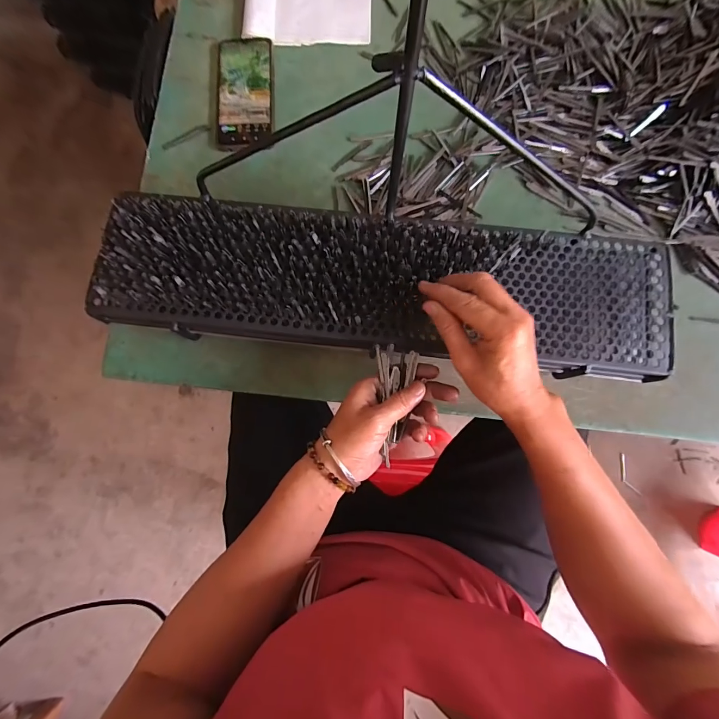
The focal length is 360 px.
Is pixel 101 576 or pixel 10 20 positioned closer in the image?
pixel 101 576

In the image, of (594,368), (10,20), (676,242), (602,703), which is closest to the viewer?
(602,703)

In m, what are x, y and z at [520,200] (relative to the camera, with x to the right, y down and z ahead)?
(0.208, -0.205, 0.465)

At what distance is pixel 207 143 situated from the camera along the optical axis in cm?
47.9

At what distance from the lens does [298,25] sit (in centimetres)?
50.3

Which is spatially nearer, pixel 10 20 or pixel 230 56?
pixel 230 56

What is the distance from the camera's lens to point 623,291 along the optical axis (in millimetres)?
373

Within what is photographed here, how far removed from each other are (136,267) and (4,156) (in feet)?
4.138

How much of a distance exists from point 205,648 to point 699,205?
0.681 meters

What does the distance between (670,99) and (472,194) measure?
27.4cm

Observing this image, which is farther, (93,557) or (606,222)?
(93,557)

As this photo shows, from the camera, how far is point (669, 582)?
272mm

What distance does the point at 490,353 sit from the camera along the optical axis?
0.910 feet

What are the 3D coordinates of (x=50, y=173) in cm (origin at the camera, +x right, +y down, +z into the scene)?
(-97.8, -59.0, 113.8)

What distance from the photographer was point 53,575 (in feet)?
3.296

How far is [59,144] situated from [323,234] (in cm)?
132.4

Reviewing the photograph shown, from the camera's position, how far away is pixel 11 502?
1.008m

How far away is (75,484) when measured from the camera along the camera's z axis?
1024 millimetres

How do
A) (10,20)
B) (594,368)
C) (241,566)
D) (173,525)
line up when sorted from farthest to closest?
(10,20) → (173,525) → (594,368) → (241,566)

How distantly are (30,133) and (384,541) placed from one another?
5.168 feet

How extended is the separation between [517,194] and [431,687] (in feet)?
1.657

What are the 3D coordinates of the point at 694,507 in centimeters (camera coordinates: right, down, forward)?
(92.2, 40.8, 98.9)

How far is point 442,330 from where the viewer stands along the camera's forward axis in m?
0.300
